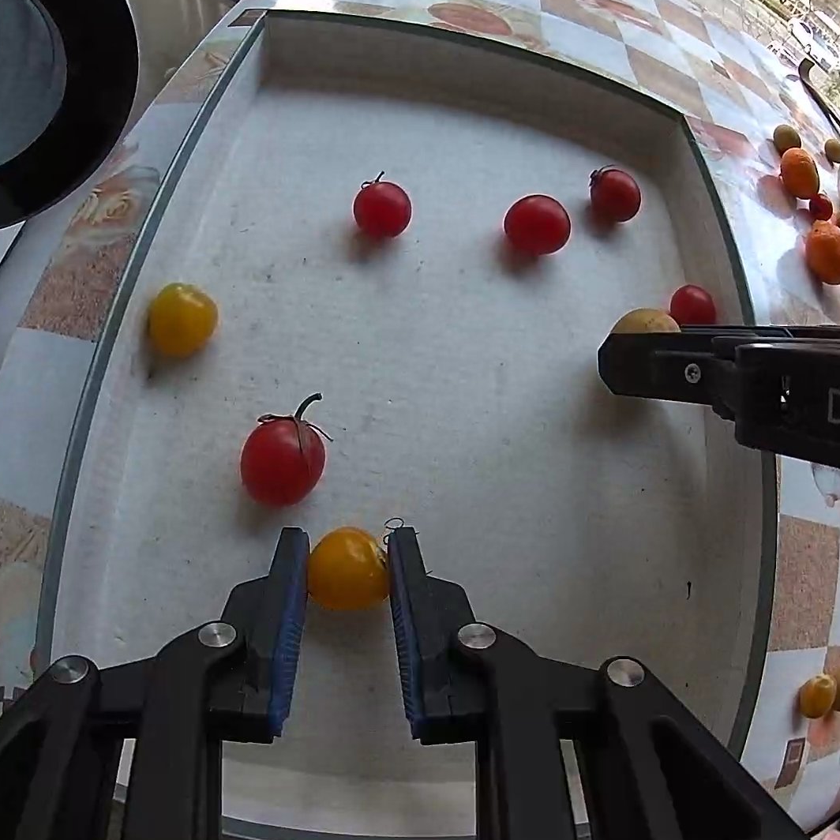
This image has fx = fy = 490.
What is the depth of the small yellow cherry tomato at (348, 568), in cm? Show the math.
True span ≈ 2.1 cm
Endpoints: (348, 526), (348, 611)
Span in pixels = 611 − 526 = 85 px
Depth = focal length × true span ÷ span in pixels = 490 × 2.1 ÷ 85 = 12.1 cm
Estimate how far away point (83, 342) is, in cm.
15.2
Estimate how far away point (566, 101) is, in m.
0.180
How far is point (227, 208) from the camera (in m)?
0.165
